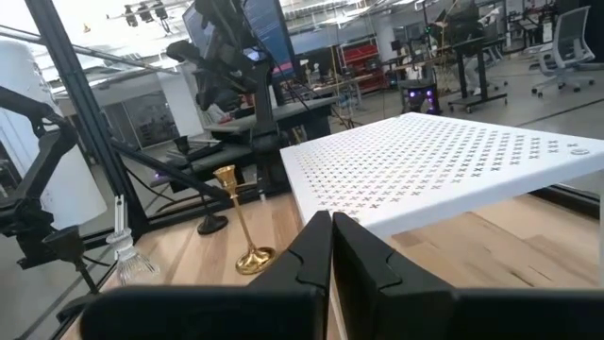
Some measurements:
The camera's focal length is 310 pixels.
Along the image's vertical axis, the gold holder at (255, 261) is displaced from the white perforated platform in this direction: down.
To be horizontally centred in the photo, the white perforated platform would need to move left.
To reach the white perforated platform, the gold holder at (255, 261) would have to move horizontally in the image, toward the right.
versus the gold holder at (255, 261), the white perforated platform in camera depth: closer
